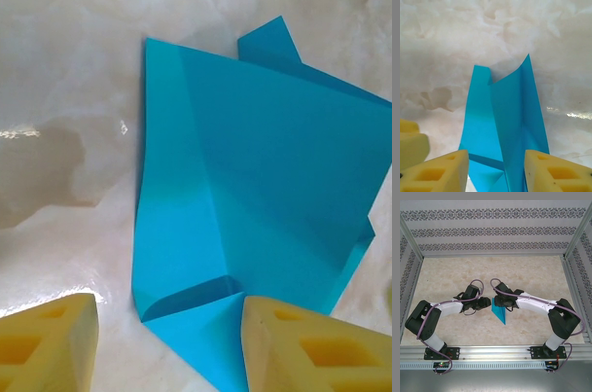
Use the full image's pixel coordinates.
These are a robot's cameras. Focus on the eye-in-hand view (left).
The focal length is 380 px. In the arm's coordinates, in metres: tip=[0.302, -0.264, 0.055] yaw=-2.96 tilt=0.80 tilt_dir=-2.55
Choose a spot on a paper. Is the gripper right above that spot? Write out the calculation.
Paper: pixel (271, 190)
Spot straight below the gripper: (81, 263)
Gap right in the picture ≈ 0.057 m
Gap up in the picture ≈ 0.021 m
Picture right, in the arm's axes = (cos(yaw), sin(yaw)) = (cos(-2.96), sin(-2.96)) = (-0.984, -0.181)
Picture up, in the arm's axes = (-sin(yaw), cos(yaw)) = (0.181, -0.984)
Move = gap right × picture right + gap up × picture up = 0.057 × (-0.984, -0.181) + 0.021 × (0.181, -0.984) = (-0.052, -0.031) m
New position = tip + move = (0.302, -0.264) + (-0.052, -0.031) = (0.250, -0.295) m
Distance to move = √((-0.052)² + (-0.031)²) = 0.061 m
Lined up (within 0.02 m)? 0.061 ≥ 0.02, so no
